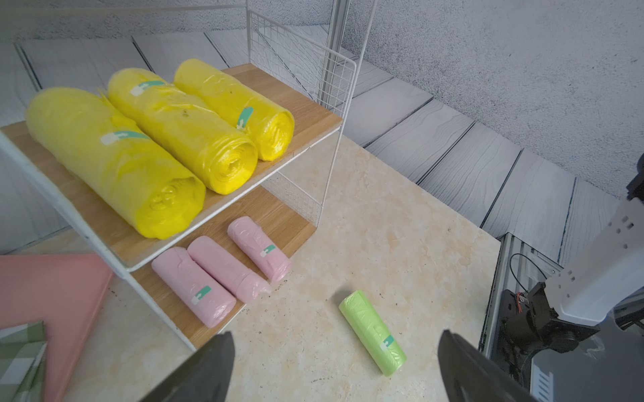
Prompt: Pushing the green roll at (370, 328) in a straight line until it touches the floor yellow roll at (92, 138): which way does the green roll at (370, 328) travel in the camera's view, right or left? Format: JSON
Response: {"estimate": "left"}

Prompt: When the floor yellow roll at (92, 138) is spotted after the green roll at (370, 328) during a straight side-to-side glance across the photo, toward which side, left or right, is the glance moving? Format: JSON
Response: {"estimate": "left"}

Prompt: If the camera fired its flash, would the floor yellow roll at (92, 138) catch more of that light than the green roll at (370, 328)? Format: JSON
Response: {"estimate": "yes"}

